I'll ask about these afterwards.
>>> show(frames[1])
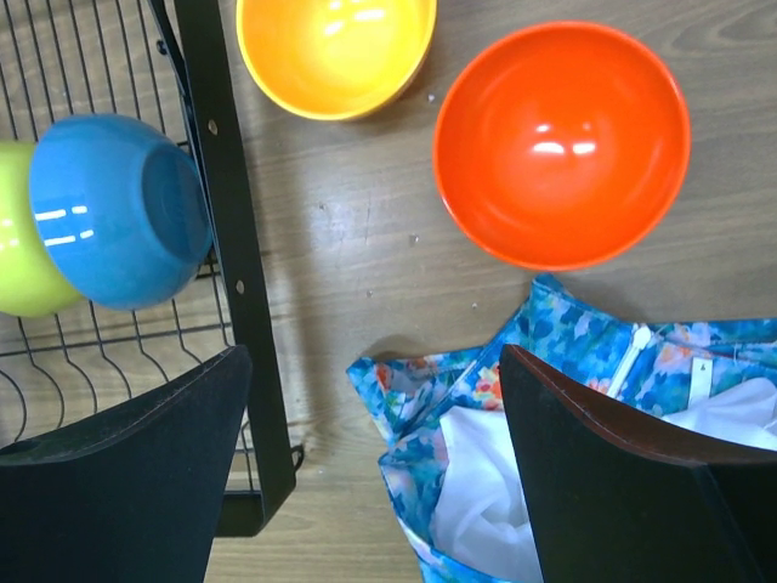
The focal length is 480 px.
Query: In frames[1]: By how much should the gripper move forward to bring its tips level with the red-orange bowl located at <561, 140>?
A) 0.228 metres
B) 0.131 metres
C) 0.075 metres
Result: B)
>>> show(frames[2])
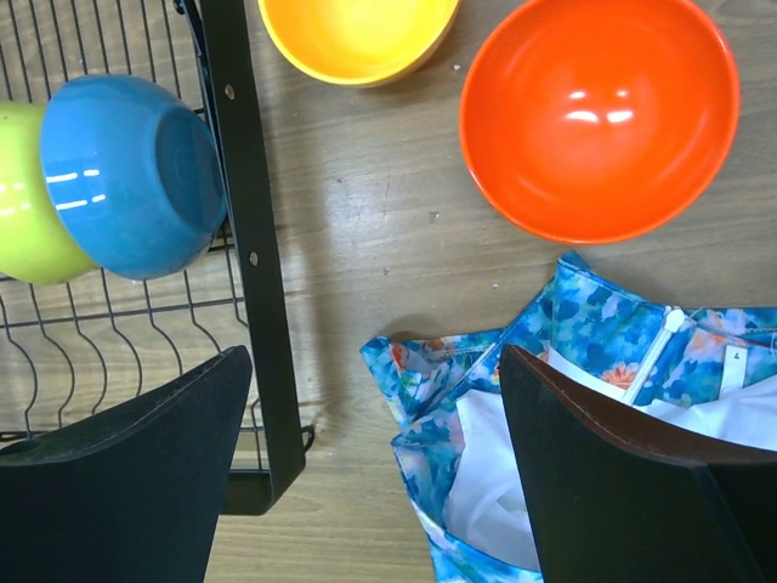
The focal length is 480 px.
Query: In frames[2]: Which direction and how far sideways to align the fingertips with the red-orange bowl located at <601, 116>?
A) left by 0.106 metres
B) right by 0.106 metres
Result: B)
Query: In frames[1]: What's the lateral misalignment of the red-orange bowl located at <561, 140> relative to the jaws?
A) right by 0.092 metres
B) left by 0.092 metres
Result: A)
